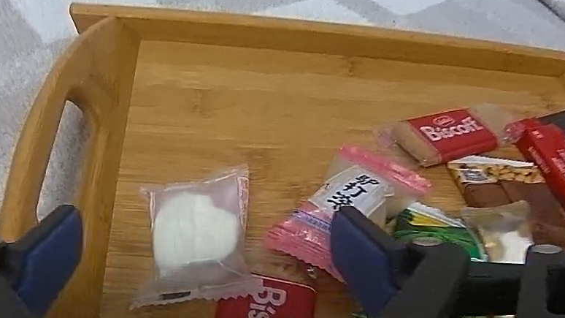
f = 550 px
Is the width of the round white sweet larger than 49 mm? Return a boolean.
False
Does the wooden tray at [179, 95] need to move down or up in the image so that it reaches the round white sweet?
Down.
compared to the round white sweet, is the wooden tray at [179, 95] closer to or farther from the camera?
Farther.
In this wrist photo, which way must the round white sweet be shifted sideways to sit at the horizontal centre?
Right.
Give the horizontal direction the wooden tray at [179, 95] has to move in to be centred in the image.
Right.
